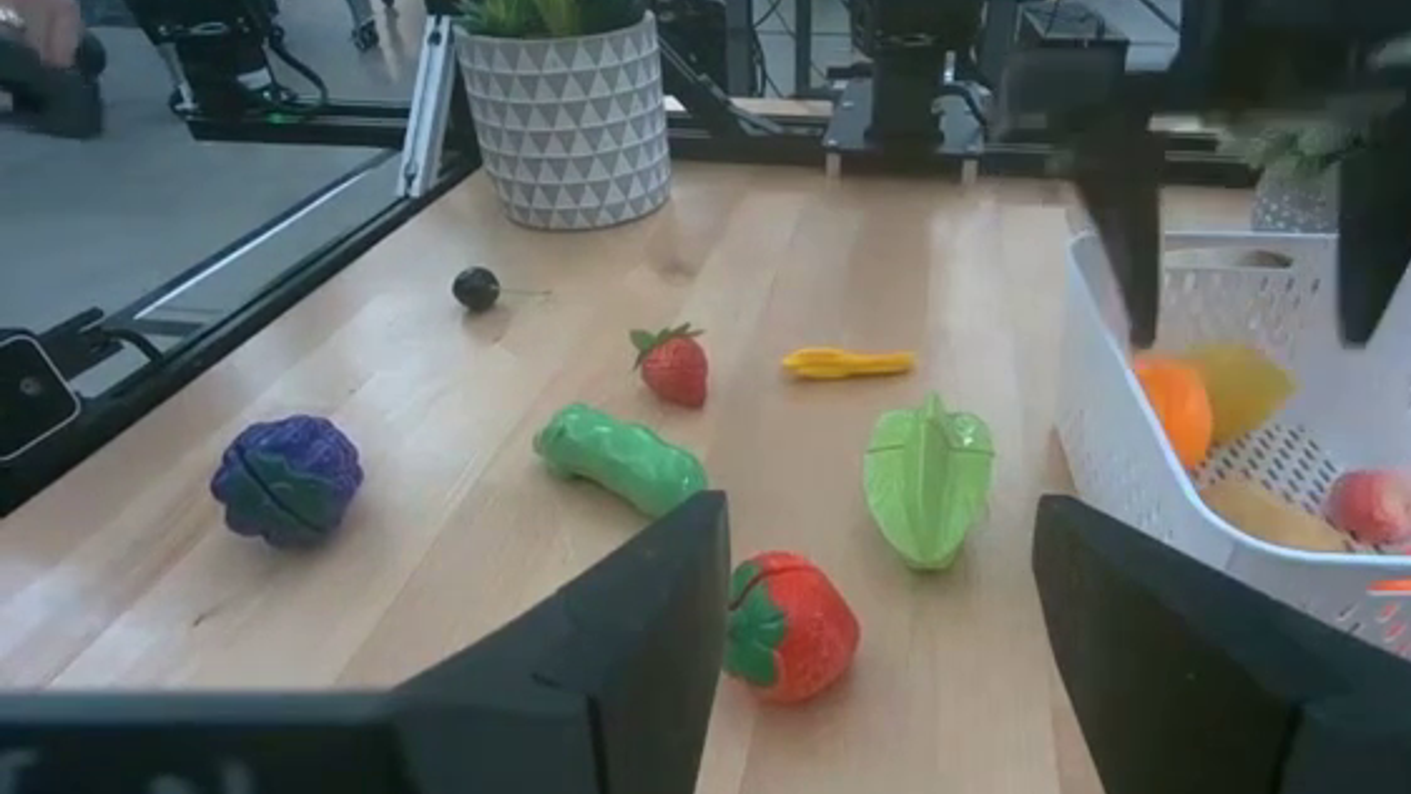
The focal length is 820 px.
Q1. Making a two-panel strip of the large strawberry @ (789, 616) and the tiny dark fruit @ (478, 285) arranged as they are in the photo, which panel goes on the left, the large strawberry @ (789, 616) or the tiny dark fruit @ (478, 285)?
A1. the tiny dark fruit

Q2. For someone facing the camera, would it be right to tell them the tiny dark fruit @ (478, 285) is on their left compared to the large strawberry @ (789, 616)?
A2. no

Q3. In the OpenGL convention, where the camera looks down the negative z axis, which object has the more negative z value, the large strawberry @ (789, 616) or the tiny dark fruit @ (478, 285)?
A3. the tiny dark fruit

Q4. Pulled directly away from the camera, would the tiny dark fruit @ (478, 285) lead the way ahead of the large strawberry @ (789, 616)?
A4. yes

